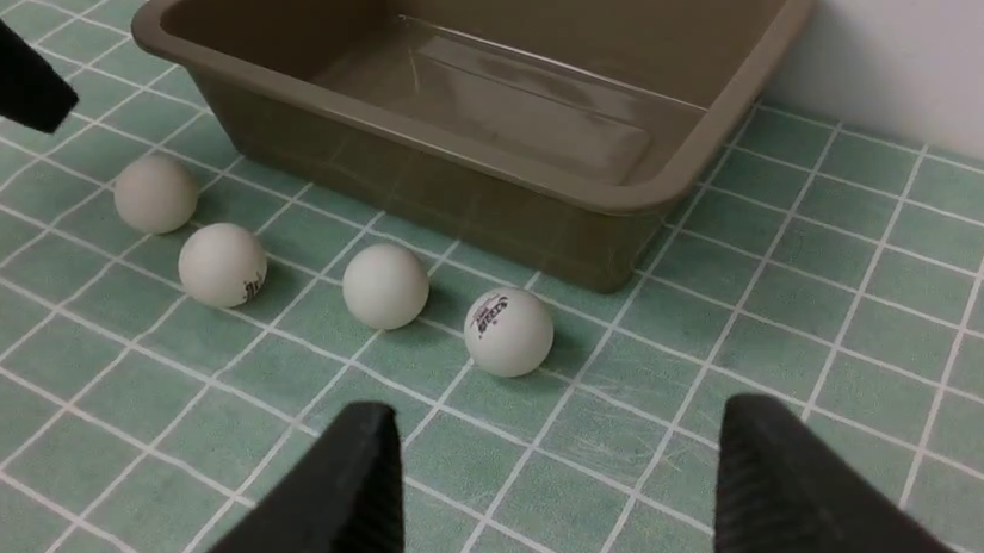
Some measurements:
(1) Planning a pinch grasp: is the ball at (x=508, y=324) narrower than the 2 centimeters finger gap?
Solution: No
